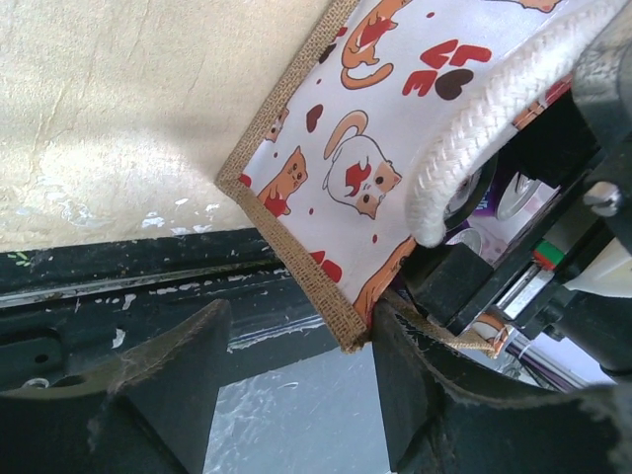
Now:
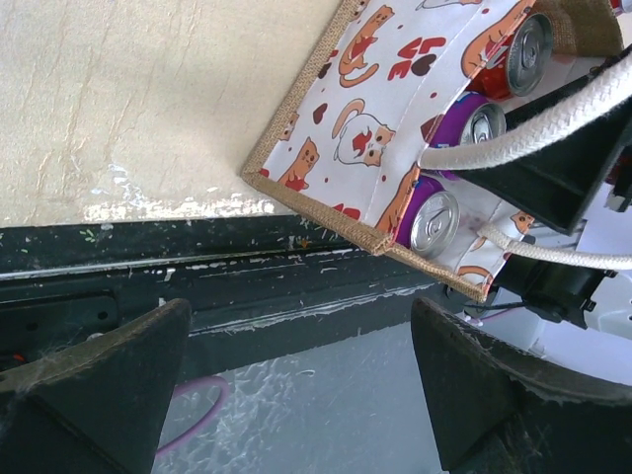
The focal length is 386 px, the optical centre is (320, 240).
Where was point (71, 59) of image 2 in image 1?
out of view
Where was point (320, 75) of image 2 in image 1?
[321, 59]
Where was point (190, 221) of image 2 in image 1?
[154, 238]
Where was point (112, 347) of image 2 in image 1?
on the gripper
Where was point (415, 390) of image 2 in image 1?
hidden
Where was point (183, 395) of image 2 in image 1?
hidden
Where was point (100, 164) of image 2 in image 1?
[25, 177]
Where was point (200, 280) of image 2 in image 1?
[168, 305]
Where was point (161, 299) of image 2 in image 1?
[119, 330]
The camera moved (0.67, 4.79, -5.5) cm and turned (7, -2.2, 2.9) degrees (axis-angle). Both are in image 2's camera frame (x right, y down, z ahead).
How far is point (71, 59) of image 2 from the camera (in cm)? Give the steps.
Match in image 1: out of view, so can't triangulate
Depth ≈ 21.6 cm
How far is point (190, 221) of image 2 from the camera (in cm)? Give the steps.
Match in image 1: (154, 238)
Lens distortion: small
Corrected for the turn = (154, 238) rotated by (-7, 2.2, -2.9) degrees = (171, 293)
Parallax in y = 293 - 221 = 72 px
Pixels from centre = 293 - 240 = 53 px
Depth = (focal length × move down - pixels from centre × move ahead) / parallax = (386 × 4.79 - 53 × (-5.5)) / 72 = (1848.94 - (-291.5)) / 72 = 2140.44 / 72 = 29.7 cm
